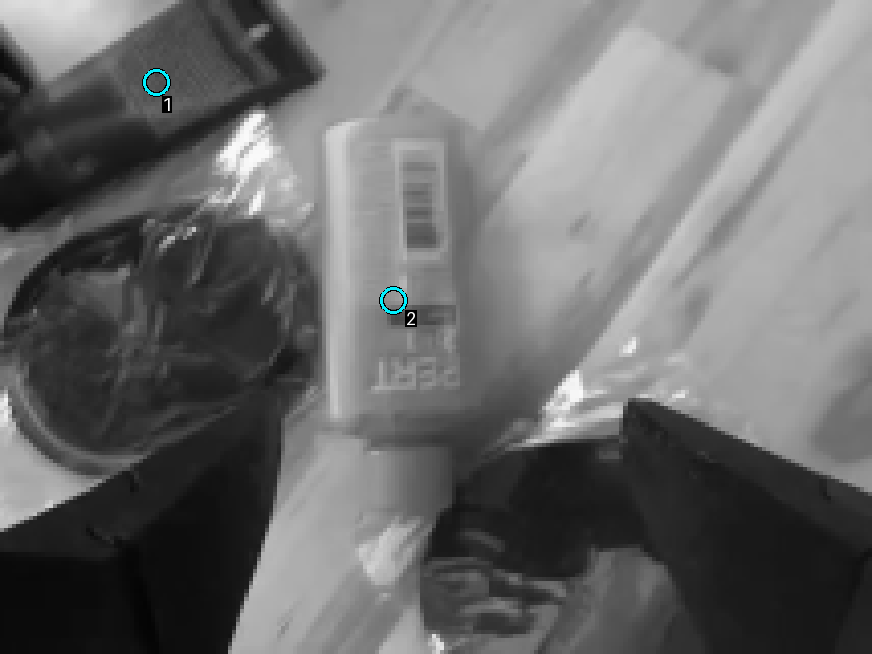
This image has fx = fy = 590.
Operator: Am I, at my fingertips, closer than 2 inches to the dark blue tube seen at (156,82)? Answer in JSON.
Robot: {"result": false}
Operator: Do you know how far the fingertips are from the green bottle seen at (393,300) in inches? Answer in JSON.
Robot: {"result_in": 1.8}
